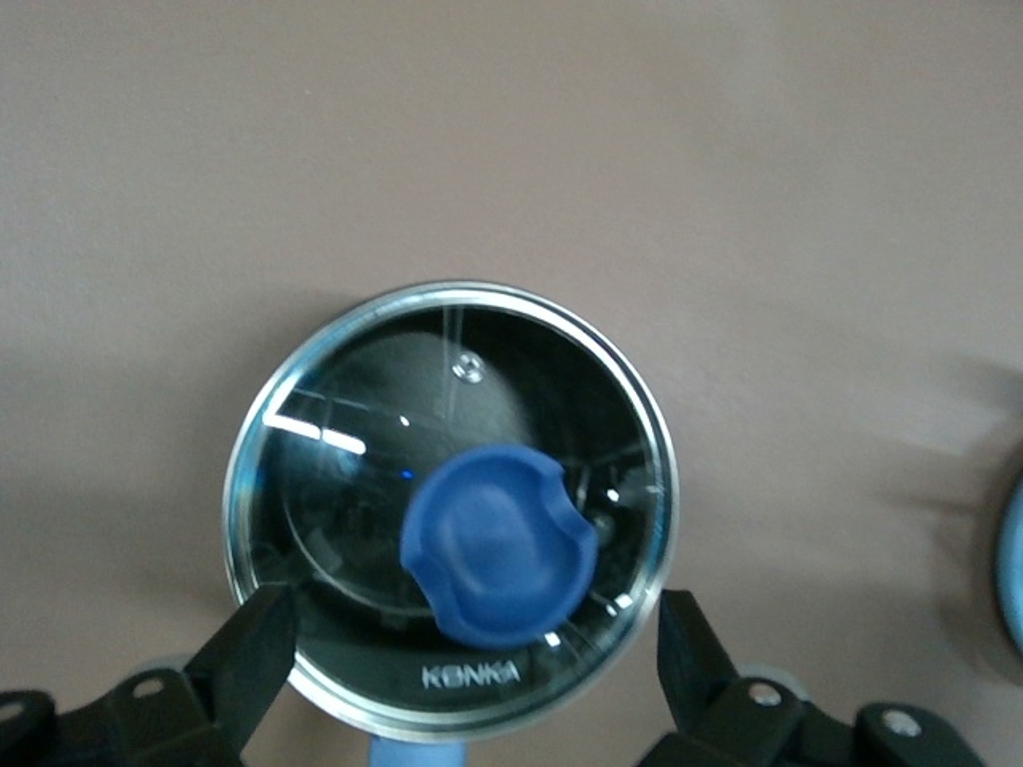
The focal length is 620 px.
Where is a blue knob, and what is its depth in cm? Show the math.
Pixel: (499, 550)
Opposite edges: (451, 458), (544, 633)
Apparent span = √((544 − 451)² + (633 − 458)²) = 198 px
Real span ≈ 6.2 cm
Distance = focal length × real span / apparent span = 620 × 6.2 / 198 = 19.4 cm
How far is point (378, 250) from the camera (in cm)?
30.6
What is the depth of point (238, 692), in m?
0.120
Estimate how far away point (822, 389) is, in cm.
38.2
